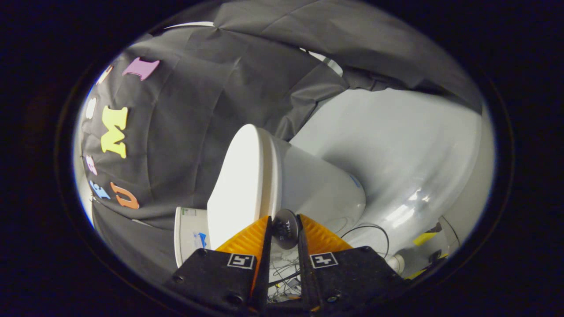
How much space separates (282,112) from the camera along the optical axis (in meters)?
0.964

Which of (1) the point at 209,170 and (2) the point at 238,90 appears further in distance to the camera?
(1) the point at 209,170

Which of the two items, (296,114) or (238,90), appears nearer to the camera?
(238,90)

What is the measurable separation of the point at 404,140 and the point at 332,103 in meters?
0.543

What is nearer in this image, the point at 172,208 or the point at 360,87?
the point at 360,87

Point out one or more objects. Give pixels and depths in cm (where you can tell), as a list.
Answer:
- pale grey floor [396,145]: 37.3 cm
- small round dark knob [285,229]
- white toilet [317,185]

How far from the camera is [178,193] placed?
92.1cm

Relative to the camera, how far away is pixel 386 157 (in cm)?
40.2

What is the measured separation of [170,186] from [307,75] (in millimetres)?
1352

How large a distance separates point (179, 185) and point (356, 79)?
1.481m

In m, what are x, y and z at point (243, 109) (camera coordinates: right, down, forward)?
(-0.285, -0.391, 0.856)

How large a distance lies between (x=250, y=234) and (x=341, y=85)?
87.8 cm

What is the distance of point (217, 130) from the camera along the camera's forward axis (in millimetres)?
856

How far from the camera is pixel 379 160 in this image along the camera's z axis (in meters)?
0.425

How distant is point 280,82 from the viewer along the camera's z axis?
74.9 cm

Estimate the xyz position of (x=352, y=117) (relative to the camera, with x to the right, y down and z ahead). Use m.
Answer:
(0.320, -0.239, 0.598)

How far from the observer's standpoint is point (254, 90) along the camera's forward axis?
78.4cm

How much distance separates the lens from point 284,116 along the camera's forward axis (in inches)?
38.97
